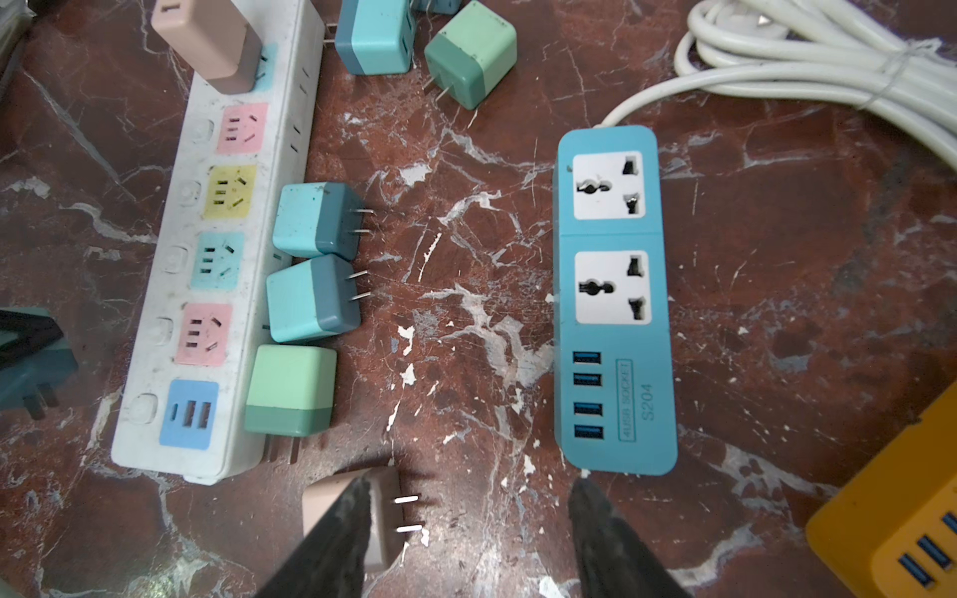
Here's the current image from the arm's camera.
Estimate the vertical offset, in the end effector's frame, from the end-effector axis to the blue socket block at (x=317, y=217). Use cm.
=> up: 4.0 cm
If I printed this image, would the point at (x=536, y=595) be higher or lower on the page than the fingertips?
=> lower
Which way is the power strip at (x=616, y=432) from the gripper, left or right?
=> right
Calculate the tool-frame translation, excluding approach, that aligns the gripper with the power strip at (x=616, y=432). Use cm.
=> right: 6.6 cm, down: 2.9 cm
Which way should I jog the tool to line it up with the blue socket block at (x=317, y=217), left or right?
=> left
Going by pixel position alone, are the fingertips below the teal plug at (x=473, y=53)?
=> yes
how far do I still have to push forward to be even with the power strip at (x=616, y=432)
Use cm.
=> roughly 4.9 cm
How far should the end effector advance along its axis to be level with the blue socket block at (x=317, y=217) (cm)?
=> roughly 14.1 cm
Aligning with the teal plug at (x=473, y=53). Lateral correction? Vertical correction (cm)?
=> right: 0.2 cm, up: 12.3 cm
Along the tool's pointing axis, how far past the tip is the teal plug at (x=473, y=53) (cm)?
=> roughly 18.4 cm
